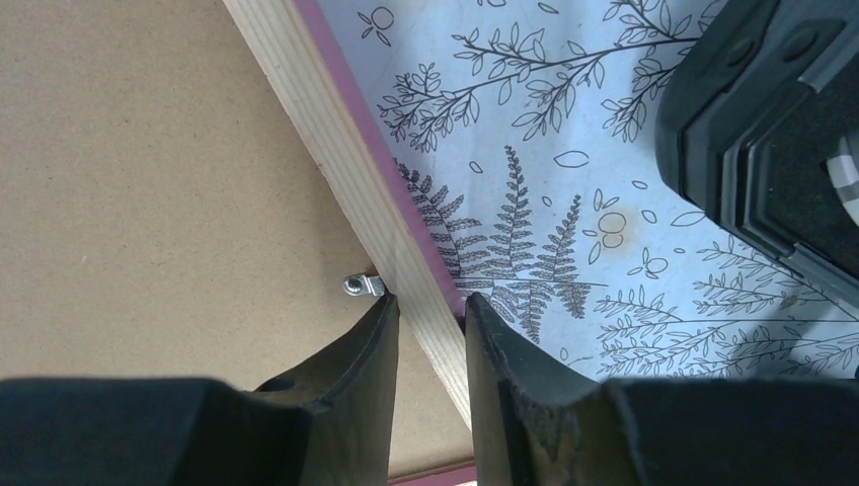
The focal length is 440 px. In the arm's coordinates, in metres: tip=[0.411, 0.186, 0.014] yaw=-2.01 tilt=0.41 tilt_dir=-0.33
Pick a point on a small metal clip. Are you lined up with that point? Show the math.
Small metal clip: at (359, 284)
Going straight down, the gripper lands at: (431, 301)
Error right in the picture ≈ -0.025 m
Error up in the picture ≈ 0.006 m
Picture right, in the arm's axes = (cos(yaw), sin(yaw)) = (cos(-2.01), sin(-2.01)) = (-0.425, -0.905)
Picture up, in the arm's axes = (-sin(yaw), cos(yaw)) = (0.905, -0.425)
Move = error right * picture right + error up * picture up = -0.025 * (-0.425, -0.905) + 0.006 * (0.905, -0.425) = (0.016, 0.020) m
New position = tip + move = (0.411, 0.186) + (0.016, 0.020) = (0.427, 0.206) m
Length of the move = sqrt(0.016^2 + 0.020^2) = 0.026 m
Lined up (within 0.02 m)? 0.026 >= 0.02, so no
